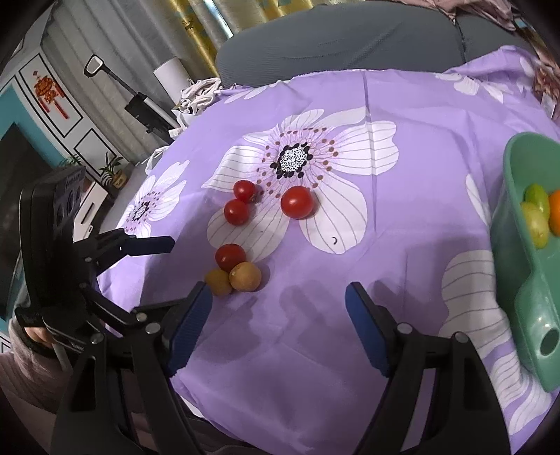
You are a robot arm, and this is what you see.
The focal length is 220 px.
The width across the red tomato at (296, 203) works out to 3.1 cm.
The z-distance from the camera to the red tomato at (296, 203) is 19.5 cm.
